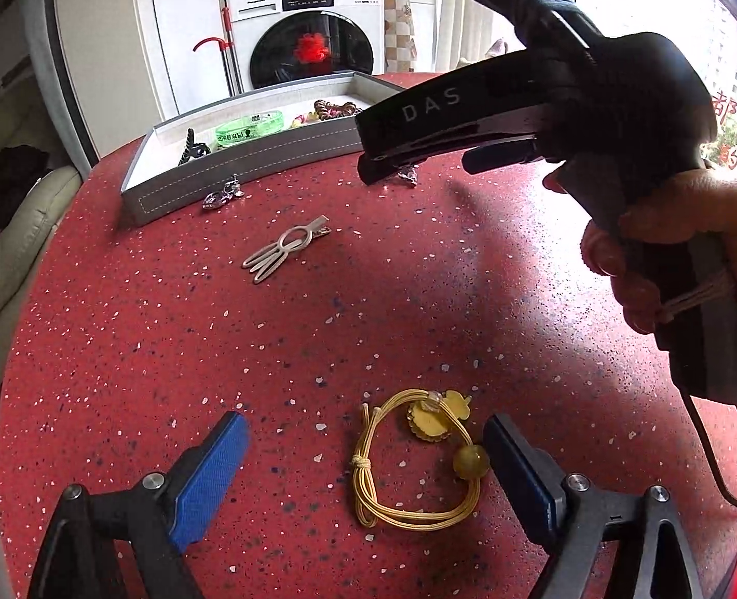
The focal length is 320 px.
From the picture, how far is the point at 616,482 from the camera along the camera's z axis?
9.2 centimetres

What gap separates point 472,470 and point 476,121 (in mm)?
117

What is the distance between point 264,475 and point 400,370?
70mm

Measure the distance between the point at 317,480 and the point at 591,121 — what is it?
5.96 inches

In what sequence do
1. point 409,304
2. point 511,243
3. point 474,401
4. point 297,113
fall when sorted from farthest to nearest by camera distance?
point 297,113, point 511,243, point 409,304, point 474,401

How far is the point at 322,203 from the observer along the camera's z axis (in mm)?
212

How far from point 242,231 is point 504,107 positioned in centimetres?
17.1

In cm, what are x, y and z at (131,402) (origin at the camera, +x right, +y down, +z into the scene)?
(-11.8, 4.8, 12.1)

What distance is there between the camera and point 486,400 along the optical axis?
0.404 feet

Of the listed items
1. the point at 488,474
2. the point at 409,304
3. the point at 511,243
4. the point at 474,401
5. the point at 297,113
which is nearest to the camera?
the point at 488,474

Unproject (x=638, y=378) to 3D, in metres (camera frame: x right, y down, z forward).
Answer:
(0.147, 0.039, 0.124)

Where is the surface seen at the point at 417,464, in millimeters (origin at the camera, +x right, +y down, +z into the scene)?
(18, 61, 107)

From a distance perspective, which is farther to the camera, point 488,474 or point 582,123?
point 488,474

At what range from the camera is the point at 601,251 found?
9.3 centimetres

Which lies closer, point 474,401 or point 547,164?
point 474,401

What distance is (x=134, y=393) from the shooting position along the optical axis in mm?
124

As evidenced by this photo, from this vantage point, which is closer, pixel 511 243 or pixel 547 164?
pixel 511 243

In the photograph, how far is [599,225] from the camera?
0.095m

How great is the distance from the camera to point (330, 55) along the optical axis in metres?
1.011

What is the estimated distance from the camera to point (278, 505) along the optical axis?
0.097m

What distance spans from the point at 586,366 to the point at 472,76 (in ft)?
0.452

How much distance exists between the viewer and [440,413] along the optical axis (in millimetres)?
113

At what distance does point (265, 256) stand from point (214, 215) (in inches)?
2.98
